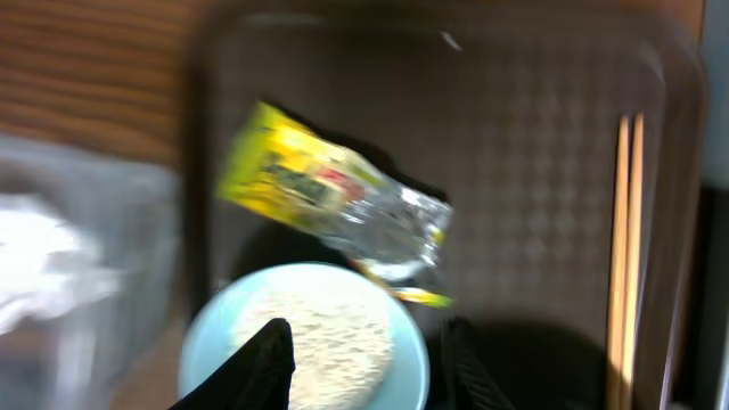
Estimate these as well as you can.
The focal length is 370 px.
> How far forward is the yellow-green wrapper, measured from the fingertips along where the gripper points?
That'd be 0.117 metres.
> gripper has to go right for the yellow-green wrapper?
No
